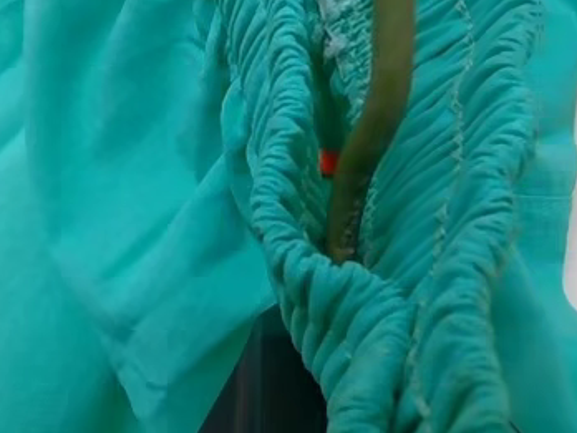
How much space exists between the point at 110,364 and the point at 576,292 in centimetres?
12.3

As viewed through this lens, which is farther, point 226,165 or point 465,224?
point 226,165

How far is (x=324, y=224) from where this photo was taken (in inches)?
3.52

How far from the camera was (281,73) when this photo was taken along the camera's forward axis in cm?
9.4

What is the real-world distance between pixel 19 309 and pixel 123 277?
26 millimetres

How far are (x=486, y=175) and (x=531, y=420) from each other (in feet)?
0.202

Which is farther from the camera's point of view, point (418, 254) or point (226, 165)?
point (226, 165)

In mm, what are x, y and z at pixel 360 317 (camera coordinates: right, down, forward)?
(7, 10, 65)

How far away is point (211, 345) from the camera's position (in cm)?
10.6

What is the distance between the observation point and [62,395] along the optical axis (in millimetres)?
117

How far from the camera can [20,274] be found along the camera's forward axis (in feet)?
0.416

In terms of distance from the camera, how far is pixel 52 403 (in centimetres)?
11.7

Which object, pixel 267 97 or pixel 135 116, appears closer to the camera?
pixel 267 97

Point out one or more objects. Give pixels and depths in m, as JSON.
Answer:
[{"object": "waistband", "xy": [486, 68], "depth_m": 0.087}]

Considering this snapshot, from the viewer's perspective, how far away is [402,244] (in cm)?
8.0

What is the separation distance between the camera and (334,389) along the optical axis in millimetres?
63

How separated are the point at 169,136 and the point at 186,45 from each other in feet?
0.073

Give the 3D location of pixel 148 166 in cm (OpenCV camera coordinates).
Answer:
(-2.8, -1.0, 12.9)
